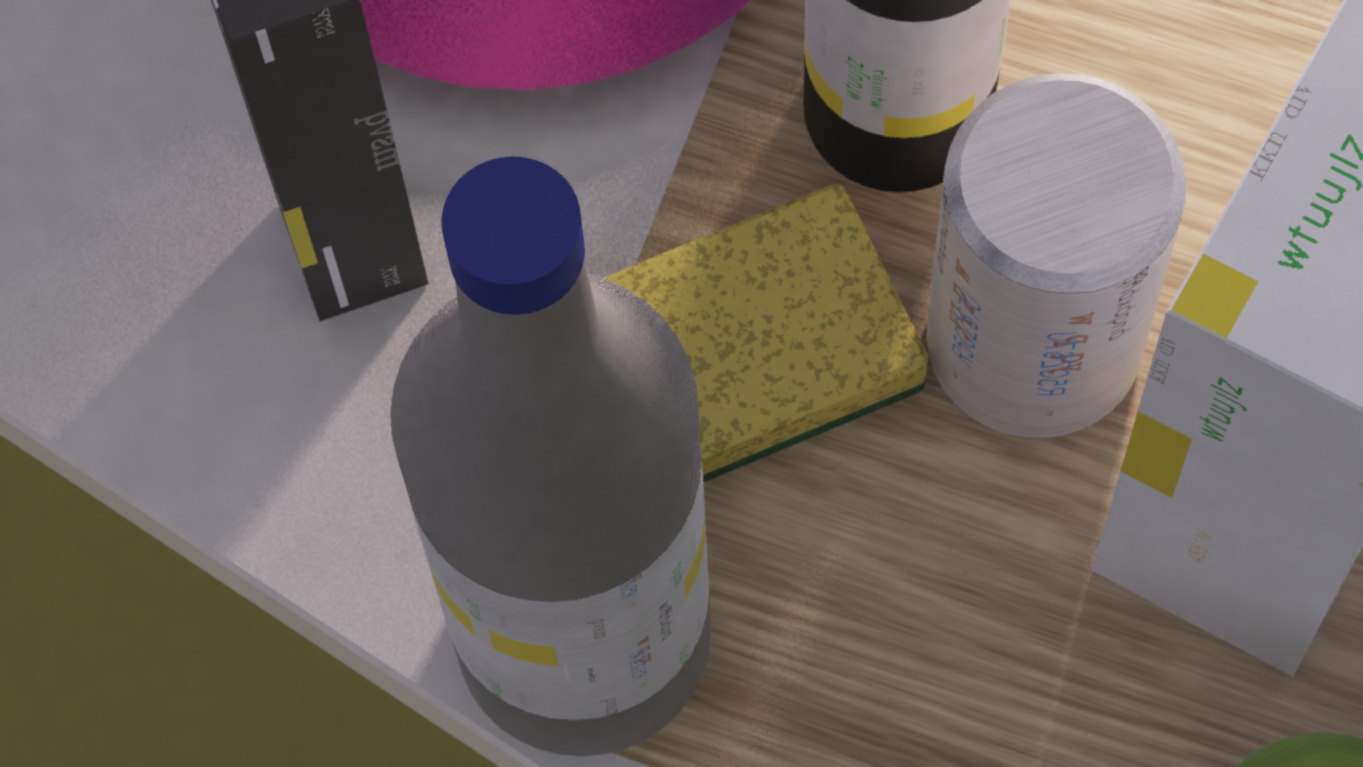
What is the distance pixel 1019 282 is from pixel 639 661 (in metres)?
0.146

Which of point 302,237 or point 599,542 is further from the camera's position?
point 302,237

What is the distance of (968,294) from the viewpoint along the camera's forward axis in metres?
0.941

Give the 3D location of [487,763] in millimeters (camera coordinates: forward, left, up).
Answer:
(1923, 111, -217)

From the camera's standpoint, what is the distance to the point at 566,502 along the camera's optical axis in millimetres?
801

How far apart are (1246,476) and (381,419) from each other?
0.283 meters

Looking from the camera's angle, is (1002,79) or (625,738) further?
(1002,79)

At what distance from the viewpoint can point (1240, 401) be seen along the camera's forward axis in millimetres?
837

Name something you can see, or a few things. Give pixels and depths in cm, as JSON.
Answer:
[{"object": "can", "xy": [1051, 253], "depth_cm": 90.9}]

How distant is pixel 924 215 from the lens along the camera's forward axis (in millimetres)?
1047

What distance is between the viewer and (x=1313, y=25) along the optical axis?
1.068 metres

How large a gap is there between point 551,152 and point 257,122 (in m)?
0.168

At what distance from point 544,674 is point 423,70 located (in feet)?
0.754

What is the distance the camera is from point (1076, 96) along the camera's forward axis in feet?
3.036

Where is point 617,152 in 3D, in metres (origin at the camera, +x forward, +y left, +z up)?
(1.058, 0.020, 0.073)

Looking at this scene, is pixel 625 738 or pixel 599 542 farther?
pixel 625 738

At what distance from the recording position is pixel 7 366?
1.036 meters

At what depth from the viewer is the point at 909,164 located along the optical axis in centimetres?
103.1
